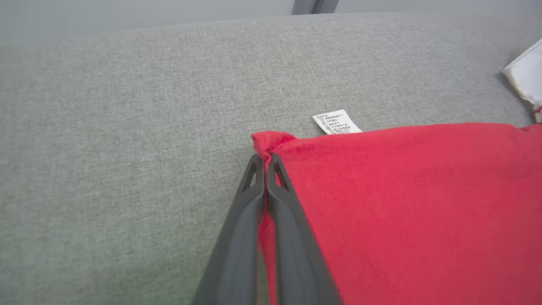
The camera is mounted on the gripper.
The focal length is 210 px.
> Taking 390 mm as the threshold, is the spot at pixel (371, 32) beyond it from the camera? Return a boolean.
false
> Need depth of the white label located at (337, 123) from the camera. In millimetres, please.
about 142 mm
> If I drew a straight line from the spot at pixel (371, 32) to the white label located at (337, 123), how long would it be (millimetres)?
about 119 mm
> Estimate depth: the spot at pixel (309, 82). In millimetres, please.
about 155 mm
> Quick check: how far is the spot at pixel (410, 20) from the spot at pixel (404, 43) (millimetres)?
about 52 mm
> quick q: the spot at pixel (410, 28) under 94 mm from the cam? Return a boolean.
false
